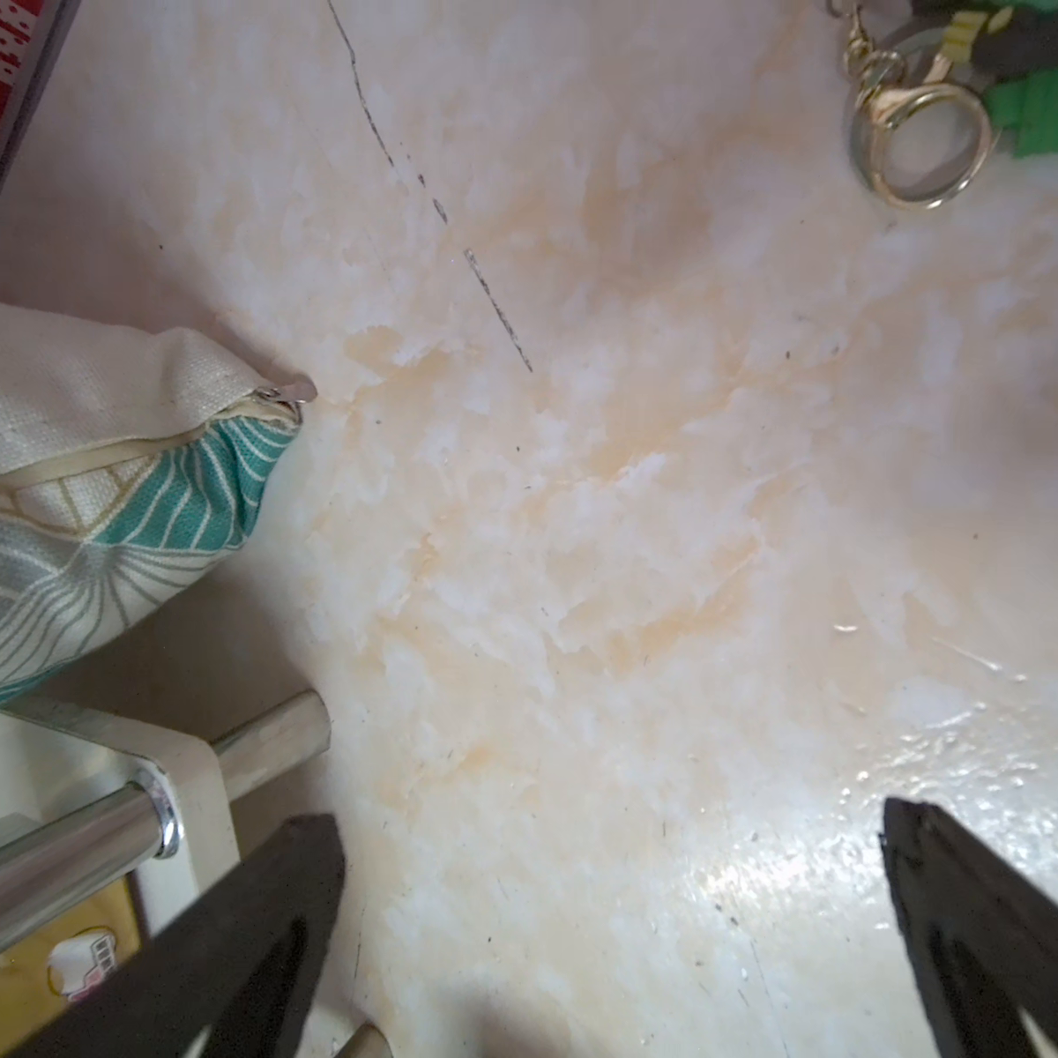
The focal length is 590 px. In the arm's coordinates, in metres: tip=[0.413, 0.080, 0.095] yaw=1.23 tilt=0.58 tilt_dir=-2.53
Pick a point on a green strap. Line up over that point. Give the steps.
Green strap: at (1057, 108)
Going straight down, the gripper lands at: (751, 673)
Error right in the picture ≈ 0.058 m
Error up in the picture ≈ 0.120 m
Picture right, in the arm's axes = (cos(yaw), sin(yaw)) = (cos(1.23), sin(1.23)) = (0.334, 0.942)
Picture up, in the arm's axes = (-sin(yaw), cos(yaw)) = (-0.942, 0.334)
Move = error right * picture right + error up * picture up = 0.058 * (0.334, 0.942) + 0.120 * (-0.942, 0.334) = (-0.094, 0.095) m
Goal = tip + move = (0.413, 0.080) + (-0.094, 0.095) = (0.319, 0.175) m
Length of the move = sqrt((-0.094)^2 + 0.095^2) = 0.134 m
Lined up already (within 0.02 m)? 0.134 >= 0.02, so no
